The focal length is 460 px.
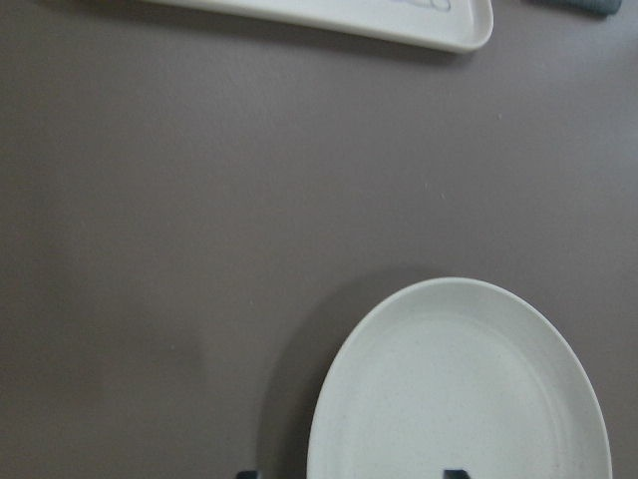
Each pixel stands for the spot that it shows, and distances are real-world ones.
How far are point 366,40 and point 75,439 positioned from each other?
0.31m

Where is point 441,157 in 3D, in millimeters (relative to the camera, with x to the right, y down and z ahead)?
(91, -64, 347)

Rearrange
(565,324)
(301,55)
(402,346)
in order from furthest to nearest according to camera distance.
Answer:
1. (565,324)
2. (301,55)
3. (402,346)

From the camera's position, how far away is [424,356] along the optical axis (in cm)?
29.3

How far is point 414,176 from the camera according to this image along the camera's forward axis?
0.33 m

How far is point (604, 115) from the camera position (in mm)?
449

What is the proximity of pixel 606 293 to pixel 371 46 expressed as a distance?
0.29 meters

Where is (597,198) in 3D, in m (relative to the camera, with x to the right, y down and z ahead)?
(0.251, -0.040, 0.418)

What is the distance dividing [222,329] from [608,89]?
0.45m

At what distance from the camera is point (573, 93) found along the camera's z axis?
0.43m

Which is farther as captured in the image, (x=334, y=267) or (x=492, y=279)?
(x=492, y=279)

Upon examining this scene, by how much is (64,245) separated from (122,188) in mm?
41

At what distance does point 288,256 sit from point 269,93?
0.347 ft

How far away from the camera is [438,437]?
28.6 centimetres

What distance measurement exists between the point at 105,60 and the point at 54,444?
0.20m

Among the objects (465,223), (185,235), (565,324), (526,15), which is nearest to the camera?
(185,235)

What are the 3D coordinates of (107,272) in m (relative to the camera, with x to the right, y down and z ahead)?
(-0.109, 0.016, 0.237)

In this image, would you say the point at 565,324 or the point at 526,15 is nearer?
the point at 565,324

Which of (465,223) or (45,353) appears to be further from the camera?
(465,223)

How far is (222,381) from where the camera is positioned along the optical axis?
0.820 ft

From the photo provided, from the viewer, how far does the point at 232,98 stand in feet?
0.93

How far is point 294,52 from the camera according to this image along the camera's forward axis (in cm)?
30.9

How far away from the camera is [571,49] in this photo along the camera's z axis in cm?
44.6
